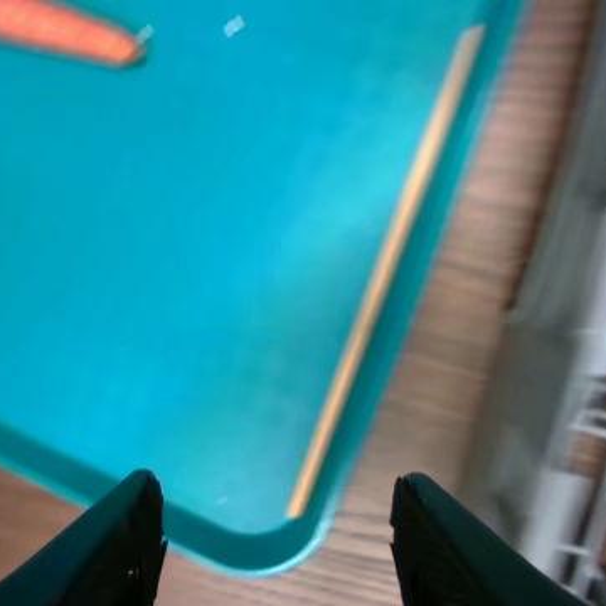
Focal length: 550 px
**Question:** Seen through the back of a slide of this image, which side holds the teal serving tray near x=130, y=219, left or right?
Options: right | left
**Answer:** right

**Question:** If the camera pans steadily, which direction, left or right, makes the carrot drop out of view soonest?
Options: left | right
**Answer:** right

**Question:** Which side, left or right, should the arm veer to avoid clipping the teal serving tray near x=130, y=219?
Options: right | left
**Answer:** right

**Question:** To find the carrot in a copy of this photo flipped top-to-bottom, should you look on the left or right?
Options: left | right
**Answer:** left

